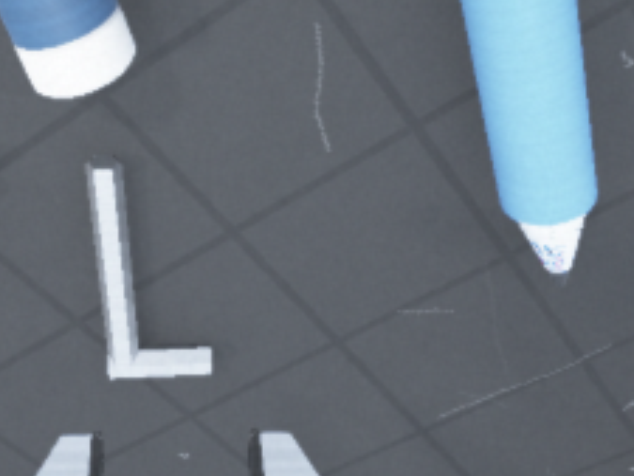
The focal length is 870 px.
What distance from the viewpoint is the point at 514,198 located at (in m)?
0.173

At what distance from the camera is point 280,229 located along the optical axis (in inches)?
7.35

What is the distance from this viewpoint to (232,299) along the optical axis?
19.8cm

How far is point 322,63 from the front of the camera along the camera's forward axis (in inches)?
6.38

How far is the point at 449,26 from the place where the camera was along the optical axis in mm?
162

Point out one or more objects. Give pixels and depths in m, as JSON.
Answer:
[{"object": "hex key", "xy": [119, 285], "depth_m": 0.182}]

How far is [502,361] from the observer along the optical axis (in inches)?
8.87

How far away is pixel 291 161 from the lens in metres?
0.176
